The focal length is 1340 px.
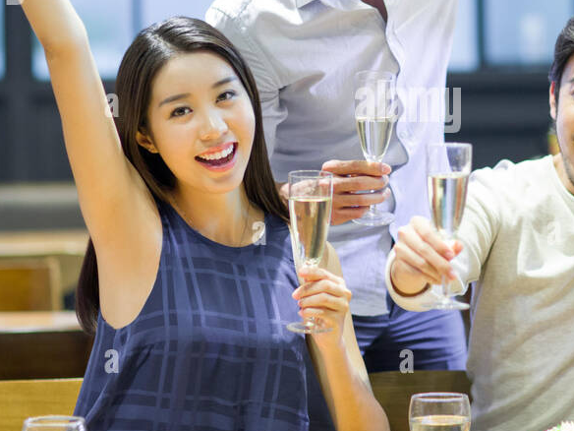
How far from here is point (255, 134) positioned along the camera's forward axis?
218cm

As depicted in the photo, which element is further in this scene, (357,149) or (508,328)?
(357,149)

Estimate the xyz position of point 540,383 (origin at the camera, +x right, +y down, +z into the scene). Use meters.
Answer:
(0.42, 0.28, 2.24)

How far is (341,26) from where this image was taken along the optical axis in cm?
262

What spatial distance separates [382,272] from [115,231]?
732mm

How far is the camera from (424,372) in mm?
2318

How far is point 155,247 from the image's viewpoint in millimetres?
2082

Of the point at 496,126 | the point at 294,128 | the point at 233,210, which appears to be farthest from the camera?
the point at 496,126

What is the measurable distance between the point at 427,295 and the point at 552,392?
388 millimetres

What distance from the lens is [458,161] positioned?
1809 mm

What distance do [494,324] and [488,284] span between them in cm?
7

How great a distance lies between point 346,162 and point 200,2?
20.8ft

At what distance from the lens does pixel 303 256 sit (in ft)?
5.99

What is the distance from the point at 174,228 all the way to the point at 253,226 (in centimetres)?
14

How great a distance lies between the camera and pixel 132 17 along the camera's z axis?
842 cm

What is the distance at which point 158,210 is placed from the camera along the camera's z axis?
2148 millimetres

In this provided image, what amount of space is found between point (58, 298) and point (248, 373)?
6.65 feet

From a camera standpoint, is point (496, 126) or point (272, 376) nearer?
point (272, 376)

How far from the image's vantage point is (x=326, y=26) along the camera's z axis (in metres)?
2.61

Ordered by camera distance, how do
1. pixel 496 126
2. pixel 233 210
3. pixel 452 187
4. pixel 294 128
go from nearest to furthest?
pixel 452 187 < pixel 233 210 < pixel 294 128 < pixel 496 126

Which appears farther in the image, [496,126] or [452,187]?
[496,126]

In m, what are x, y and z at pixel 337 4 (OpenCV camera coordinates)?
(0.10, -0.41, 2.58)

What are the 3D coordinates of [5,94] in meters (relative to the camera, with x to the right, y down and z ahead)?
(-1.74, -0.75, 8.45)
